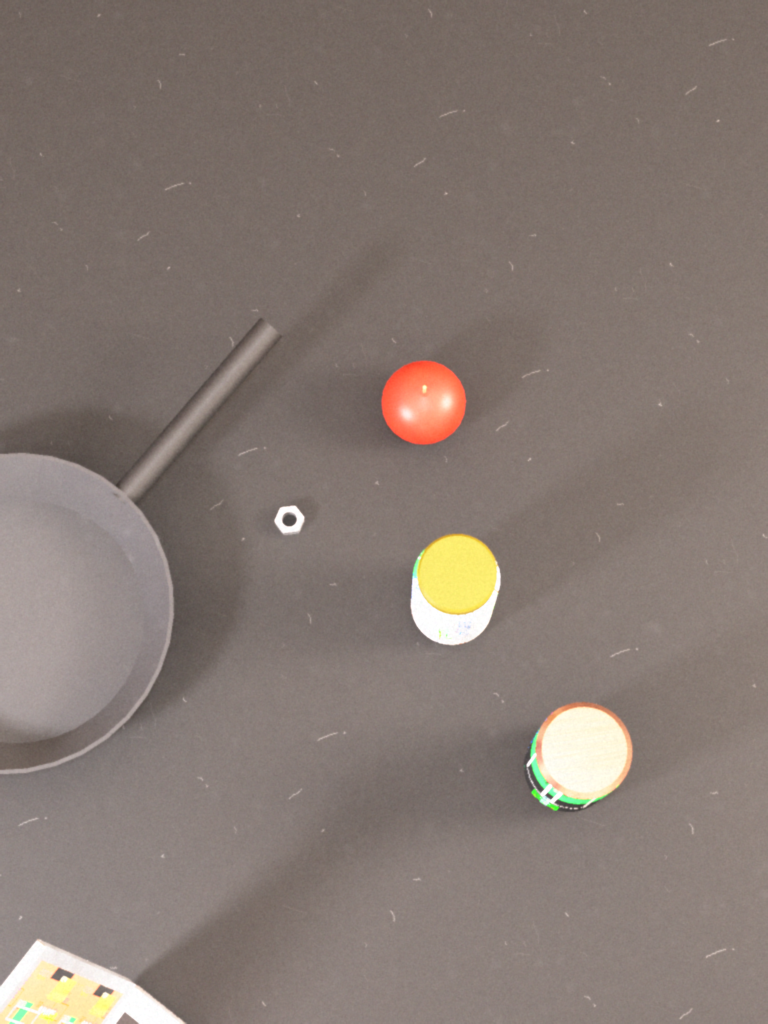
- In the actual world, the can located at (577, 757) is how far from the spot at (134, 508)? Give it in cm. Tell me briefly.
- approx 38 cm
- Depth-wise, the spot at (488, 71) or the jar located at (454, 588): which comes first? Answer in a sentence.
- That's the jar located at (454, 588).
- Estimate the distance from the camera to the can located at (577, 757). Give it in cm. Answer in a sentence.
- I'd estimate 127 cm.
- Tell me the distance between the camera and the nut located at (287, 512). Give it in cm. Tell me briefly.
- Close to 143 cm.
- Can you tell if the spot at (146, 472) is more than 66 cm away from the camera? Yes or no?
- yes
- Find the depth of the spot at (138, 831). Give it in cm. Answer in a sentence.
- It's roughly 138 cm from the lens.
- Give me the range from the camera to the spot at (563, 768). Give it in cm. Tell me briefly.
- About 127 cm.
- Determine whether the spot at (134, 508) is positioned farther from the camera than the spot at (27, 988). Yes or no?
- yes
